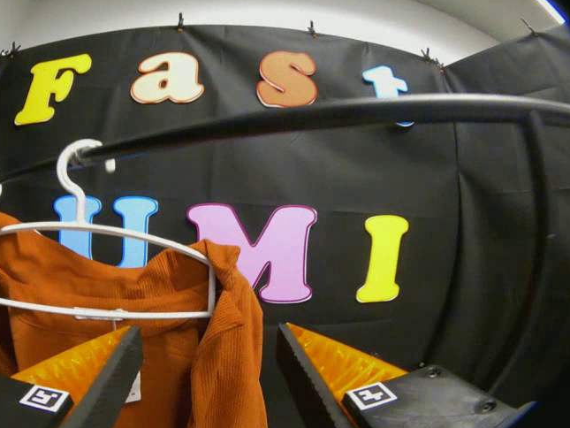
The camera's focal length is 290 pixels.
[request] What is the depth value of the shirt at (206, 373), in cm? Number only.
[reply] 23.9
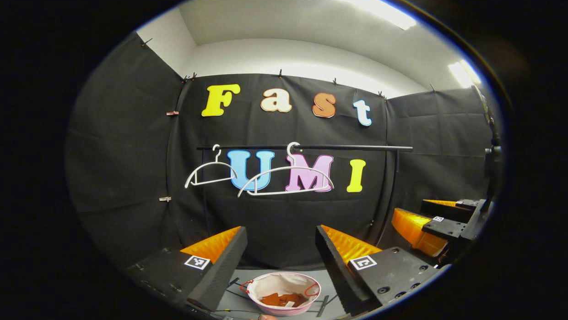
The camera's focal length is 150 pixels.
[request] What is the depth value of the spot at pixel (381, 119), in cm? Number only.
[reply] 107.1
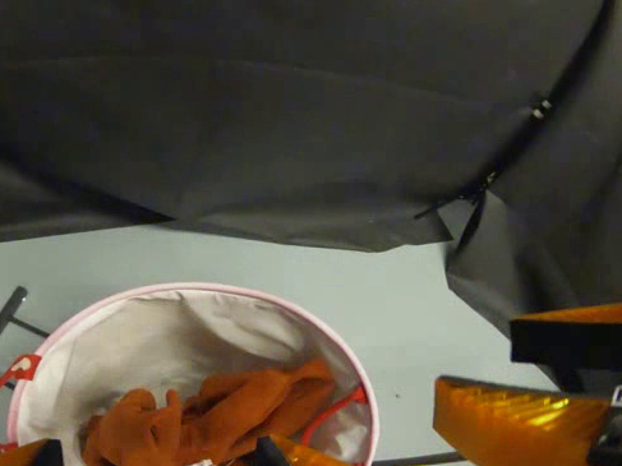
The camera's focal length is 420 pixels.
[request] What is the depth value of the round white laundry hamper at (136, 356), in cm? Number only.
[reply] 53.4
